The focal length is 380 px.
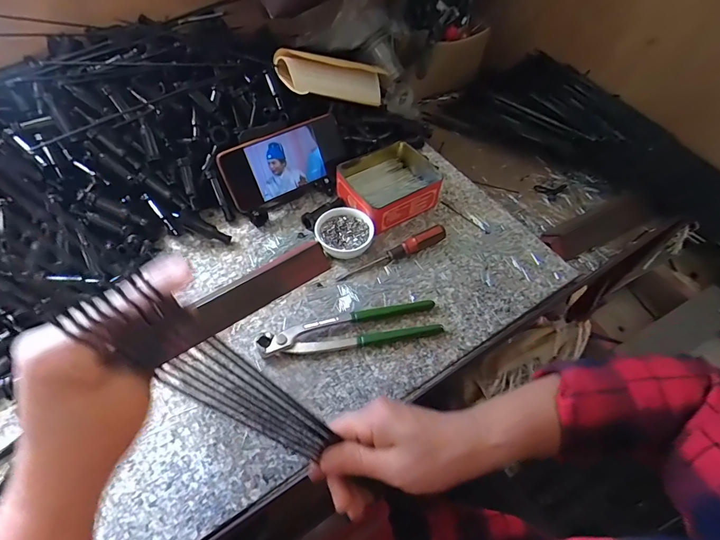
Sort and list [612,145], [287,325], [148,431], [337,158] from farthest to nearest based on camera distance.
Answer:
[612,145]
[337,158]
[287,325]
[148,431]

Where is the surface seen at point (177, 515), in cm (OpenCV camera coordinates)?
(-15.2, 20.6, 31.5)

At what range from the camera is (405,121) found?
643mm

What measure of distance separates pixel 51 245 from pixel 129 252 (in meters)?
0.079

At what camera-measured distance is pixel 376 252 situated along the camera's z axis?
19.29 inches

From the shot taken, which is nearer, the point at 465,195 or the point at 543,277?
the point at 543,277

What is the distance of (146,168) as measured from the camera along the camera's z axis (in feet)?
1.580

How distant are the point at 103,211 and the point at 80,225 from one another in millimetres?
28

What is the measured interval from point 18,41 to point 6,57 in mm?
27

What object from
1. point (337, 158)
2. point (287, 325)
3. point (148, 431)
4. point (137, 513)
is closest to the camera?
point (137, 513)

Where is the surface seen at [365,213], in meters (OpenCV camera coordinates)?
(0.007, -0.073, 0.491)

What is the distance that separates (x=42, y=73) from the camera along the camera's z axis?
1.503 feet

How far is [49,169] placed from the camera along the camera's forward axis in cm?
43.5

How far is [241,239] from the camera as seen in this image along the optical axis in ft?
1.617

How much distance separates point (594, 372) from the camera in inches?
11.86

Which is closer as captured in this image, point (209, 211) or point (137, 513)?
point (137, 513)

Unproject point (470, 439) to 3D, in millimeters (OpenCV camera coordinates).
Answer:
(81, 124, 275)

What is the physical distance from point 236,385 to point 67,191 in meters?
0.321

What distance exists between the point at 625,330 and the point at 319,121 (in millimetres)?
1391

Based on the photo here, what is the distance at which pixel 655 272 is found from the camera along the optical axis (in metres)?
1.391

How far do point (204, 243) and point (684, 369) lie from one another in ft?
1.660

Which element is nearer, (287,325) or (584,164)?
(287,325)

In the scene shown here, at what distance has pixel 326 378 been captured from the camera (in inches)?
15.29
